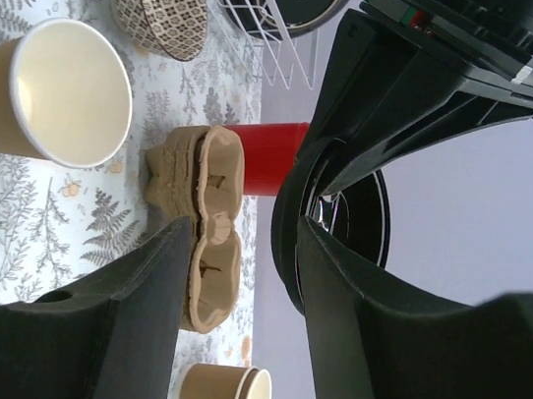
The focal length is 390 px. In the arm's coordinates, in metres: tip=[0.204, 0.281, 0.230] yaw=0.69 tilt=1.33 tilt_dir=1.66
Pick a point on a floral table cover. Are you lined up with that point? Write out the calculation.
Floral table cover: pixel (22, 227)
Going straight down, the gripper lands: left of the picture
Gap right in the picture ≈ 0.066 m
Gap up in the picture ≈ -0.014 m
Picture right, in the arm's axes = (cos(yaw), sin(yaw)) = (cos(0.69), sin(0.69)) = (0.771, 0.637)
Picture up, in the arm's axes = (-sin(yaw), cos(yaw)) = (-0.637, 0.771)
Move = gap right * picture right + gap up * picture up = 0.066 * (0.771, 0.637) + (-0.014) * (-0.637, 0.771) = (0.060, 0.031) m
New position = tip + move = (0.204, 0.281) + (0.060, 0.031) = (0.264, 0.312) m
Length of the move = sqrt(0.060^2 + 0.031^2) = 0.068 m
Lined up (within 0.02 m)? 0.068 >= 0.02, so no
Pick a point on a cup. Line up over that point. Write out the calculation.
Cup: pixel (47, 94)
Going straight down, the gripper lands: left of the picture
Gap right in the picture ≈ 0.059 m
Gap up in the picture ≈ 0.084 m
Picture right, in the arm's axes = (cos(yaw), sin(yaw)) = (cos(0.69), sin(0.69)) = (0.771, 0.637)
Picture up, in the arm's axes = (-sin(yaw), cos(yaw)) = (-0.637, 0.771)
Move = gap right * picture right + gap up * picture up = 0.059 * (0.771, 0.637) + 0.084 * (-0.637, 0.771) = (-0.008, 0.102) m
New position = tip + move = (0.204, 0.281) + (-0.008, 0.102) = (0.196, 0.383) m
Length of the move = sqrt((-0.008)^2 + 0.102^2) = 0.102 m
Lined up before the move (within 0.02 m)? 0.102 >= 0.02, so no
